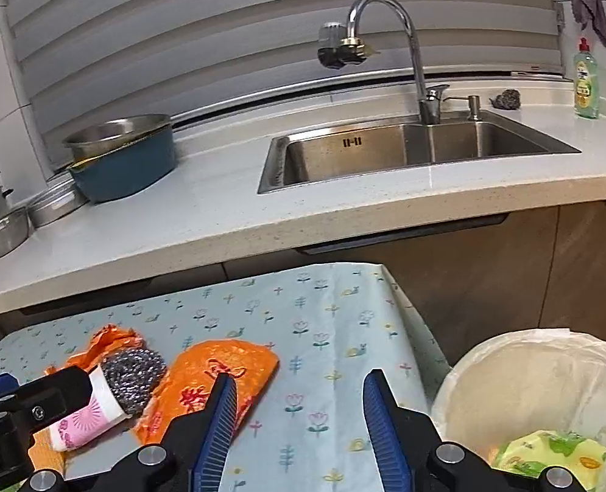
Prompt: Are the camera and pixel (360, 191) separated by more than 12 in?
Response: yes

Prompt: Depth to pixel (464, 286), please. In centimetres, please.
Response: The camera is 53.7 cm from pixel (464, 286).

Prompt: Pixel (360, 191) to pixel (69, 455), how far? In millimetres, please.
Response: I'd say 465 mm.

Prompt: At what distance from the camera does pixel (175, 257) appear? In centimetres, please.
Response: 48.5 cm or so.

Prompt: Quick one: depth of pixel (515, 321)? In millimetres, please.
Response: Looks like 575 mm.

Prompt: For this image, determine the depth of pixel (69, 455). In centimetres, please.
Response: 27.3 cm, roughly.

